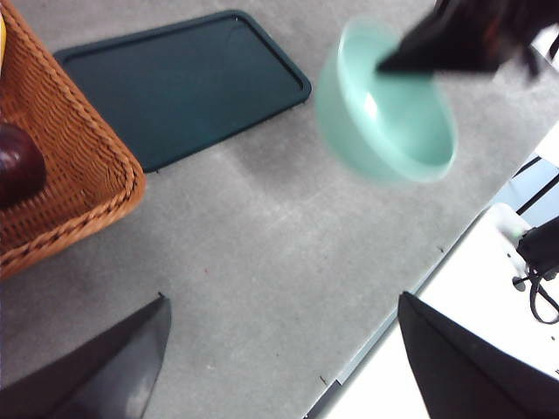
Input: Please identify which of the basket located at (61,175) and the flat dark tray located at (184,83) is nearest the camera.
(a) the flat dark tray
(b) the basket
Output: b
Input: whats closer to the camera the spot at (199,71) or the spot at (498,20)
(a) the spot at (199,71)
(b) the spot at (498,20)
Output: b
Input: the spot at (279,368) vs the spot at (33,344), which is further away
(a) the spot at (33,344)
(b) the spot at (279,368)
Output: b
Input: What's the range from the camera to the spot at (490,367)?
(a) 4 cm
(b) 8 cm
Output: b
Input: i need the depth for the spot at (440,207)
(a) 31 cm
(b) 51 cm
Output: b
Input: depth from camera for the spot at (229,357)
(a) 20 cm
(b) 33 cm
Output: b
